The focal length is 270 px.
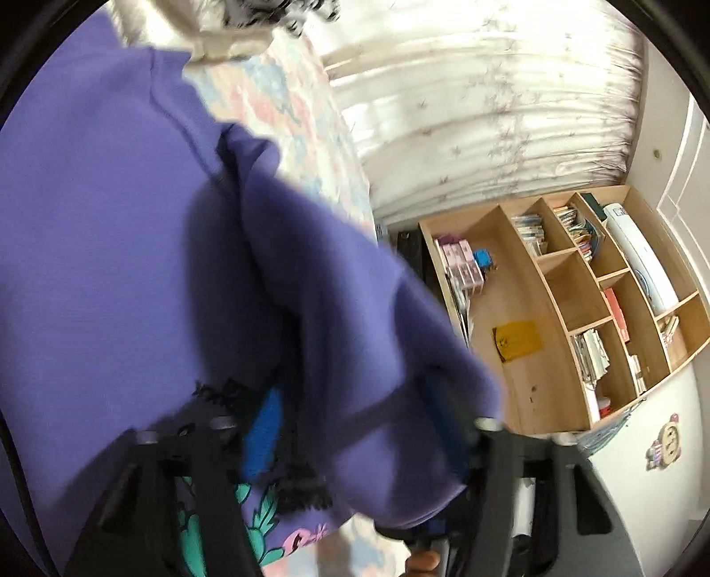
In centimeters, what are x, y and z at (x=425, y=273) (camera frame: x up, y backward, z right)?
(13.3, -129.8, 35.1)

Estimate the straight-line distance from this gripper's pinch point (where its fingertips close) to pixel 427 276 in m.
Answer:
1.243

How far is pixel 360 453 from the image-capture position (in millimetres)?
97

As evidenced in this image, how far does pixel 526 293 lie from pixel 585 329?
0.404 m

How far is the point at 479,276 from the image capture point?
1259mm

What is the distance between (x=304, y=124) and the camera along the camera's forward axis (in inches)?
16.98

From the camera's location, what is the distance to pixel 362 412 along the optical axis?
0.331ft

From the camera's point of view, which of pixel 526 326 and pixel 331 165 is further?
pixel 526 326

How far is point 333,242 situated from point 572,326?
5.054 ft

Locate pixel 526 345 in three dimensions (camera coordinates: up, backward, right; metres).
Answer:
(-0.224, -1.149, 0.863)

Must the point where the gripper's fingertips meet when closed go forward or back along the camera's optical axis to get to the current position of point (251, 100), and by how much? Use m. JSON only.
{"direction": "forward", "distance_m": 0.114}

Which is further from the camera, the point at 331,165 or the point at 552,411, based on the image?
the point at 552,411

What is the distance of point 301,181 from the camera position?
1.202ft

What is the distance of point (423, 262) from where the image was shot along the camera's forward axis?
1.283 meters

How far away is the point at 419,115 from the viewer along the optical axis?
41.83 inches

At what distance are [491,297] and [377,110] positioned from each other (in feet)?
3.632

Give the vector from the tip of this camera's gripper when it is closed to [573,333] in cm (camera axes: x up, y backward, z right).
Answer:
(-10.6, -75.0, 94.0)

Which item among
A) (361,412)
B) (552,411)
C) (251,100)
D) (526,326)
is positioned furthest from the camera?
(526,326)

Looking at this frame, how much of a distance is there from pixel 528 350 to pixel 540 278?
365 mm

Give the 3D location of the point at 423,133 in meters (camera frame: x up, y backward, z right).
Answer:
(0.836, -1.151, 0.348)

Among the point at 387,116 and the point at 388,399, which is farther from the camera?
the point at 387,116

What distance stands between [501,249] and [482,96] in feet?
2.794

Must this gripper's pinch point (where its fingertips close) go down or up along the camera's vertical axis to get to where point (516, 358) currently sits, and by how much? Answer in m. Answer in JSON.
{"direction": "down", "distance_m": 0.250}

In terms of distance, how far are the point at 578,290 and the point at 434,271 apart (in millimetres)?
817

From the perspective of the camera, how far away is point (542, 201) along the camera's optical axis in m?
1.221

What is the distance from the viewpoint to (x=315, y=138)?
0.488 metres

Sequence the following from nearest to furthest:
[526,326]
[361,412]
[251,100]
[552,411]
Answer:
[361,412] → [251,100] → [552,411] → [526,326]
